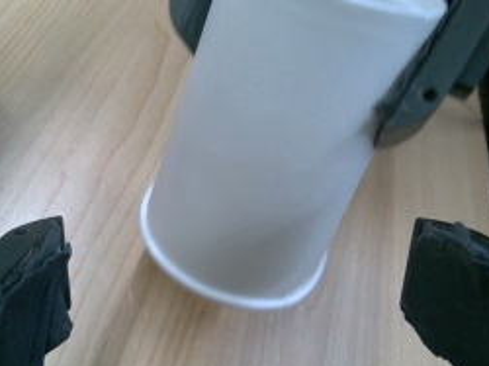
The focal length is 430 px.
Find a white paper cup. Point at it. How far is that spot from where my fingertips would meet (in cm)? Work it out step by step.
Where the fingertips would meet: at (231, 242), depth ≈ 11.2 cm
White paper cup: at (302, 61), depth ≈ 10.0 cm
Forward = object depth - fingertip depth = 10.0 - 11.2 = -1.2 cm
Right of the fingertips ≈ 1.6 cm
Down from the fingertips ≈ -4.3 cm
Total distance = √(forward² + right² + down²) = √((-1.2)² + 1.6² + (-4.3)²) = 4.7 cm
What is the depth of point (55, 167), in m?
0.196
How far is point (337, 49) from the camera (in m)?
0.096
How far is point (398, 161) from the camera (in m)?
0.274
